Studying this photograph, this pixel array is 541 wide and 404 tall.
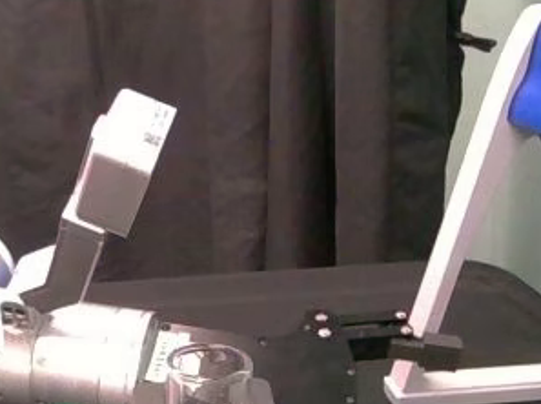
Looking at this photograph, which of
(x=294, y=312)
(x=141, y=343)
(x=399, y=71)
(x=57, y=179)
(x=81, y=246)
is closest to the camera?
(x=81, y=246)

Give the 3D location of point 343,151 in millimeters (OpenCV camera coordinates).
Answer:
(86, -62, 899)

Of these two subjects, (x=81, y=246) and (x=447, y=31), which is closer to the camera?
(x=81, y=246)

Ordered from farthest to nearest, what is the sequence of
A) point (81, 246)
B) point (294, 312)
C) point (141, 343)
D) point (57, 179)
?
point (57, 179), point (294, 312), point (141, 343), point (81, 246)

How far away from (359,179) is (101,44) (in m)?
0.501

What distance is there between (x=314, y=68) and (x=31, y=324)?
706 millimetres

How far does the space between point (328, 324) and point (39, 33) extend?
91.3cm

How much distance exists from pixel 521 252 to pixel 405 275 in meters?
0.623

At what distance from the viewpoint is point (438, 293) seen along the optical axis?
1.653ft

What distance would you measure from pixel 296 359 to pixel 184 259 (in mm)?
924

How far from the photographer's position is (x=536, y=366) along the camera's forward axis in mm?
561

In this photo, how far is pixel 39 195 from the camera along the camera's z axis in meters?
1.210

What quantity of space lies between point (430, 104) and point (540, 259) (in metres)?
0.492

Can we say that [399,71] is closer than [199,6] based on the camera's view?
Yes

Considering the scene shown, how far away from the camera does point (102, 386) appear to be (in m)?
0.329

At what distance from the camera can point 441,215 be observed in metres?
0.913

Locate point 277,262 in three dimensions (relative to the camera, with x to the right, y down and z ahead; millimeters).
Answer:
(8, 88, 1068)

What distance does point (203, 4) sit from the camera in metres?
1.097

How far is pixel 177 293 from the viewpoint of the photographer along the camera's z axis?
695 millimetres

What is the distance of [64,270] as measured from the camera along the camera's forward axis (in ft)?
0.969

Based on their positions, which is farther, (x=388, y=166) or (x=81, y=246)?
(x=388, y=166)

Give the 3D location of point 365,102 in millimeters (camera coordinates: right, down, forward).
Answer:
(109, -117, 863)

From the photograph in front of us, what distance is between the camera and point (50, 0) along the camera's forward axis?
43.36 inches
